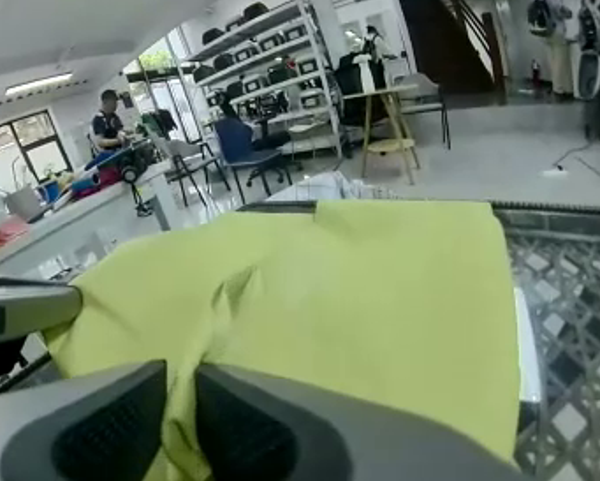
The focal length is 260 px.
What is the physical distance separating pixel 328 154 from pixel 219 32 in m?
2.156

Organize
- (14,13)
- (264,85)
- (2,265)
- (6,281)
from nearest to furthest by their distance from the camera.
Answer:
(6,281) < (2,265) < (14,13) < (264,85)

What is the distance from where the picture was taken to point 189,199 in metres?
2.983

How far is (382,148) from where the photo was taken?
2.181 m

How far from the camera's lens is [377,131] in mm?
3216

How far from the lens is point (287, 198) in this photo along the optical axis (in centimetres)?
111.4

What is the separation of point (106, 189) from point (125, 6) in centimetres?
370.9

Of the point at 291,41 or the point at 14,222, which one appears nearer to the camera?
the point at 14,222

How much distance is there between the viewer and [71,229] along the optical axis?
408mm

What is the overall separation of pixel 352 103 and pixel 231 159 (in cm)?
165.6

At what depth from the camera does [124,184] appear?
520mm

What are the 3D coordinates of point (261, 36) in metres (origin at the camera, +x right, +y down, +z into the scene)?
(-0.276, -2.563, 2.925)

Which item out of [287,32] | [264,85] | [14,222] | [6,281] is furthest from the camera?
[264,85]

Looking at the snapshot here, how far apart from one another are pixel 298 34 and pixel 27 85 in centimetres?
381.1

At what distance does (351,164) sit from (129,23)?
3.686 m

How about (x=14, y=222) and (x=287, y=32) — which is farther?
(x=287, y=32)

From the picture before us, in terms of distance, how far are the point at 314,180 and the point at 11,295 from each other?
3.713 feet

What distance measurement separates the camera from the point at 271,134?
9.214ft

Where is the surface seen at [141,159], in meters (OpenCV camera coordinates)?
(-0.366, -0.203, 0.542)

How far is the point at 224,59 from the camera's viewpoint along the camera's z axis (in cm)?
303.0

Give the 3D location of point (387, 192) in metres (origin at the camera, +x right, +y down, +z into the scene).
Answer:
(0.336, -0.174, 1.063)

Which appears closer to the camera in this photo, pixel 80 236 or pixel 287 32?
pixel 80 236

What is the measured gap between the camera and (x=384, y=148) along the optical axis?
2.180 metres
